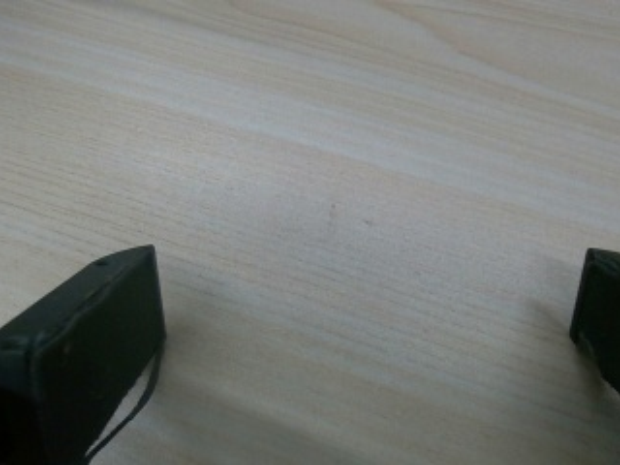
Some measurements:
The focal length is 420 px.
Q: What's the distance from my viewpoint to the point at <402, 250>? Report lengths in centimeters.
A: 10.7 centimeters
Q: Tell me whether the point at <130, 334> is closer to the camera than the point at <33, 53>. Return a boolean.
A: true
Q: What depth does the camera see the point at <293, 28> at? Report lengths in centimeters.
A: 14.5 centimeters
Q: Relative to the camera, is the point at <260, 61> farther off than the point at <423, 320>? Return a boolean.
A: true
Q: distance from camera to the point at <371, 320>? Report lengths in centimeters.
A: 10.0 centimeters
Q: how far away is the point at <402, 250> from the point at <371, 320>
Report lengths in centimeters.
A: 2.0 centimeters
Q: Any idea how far the point at <423, 320> is from the point at <293, 28>? Report lengths in centimeters.
A: 10.7 centimeters
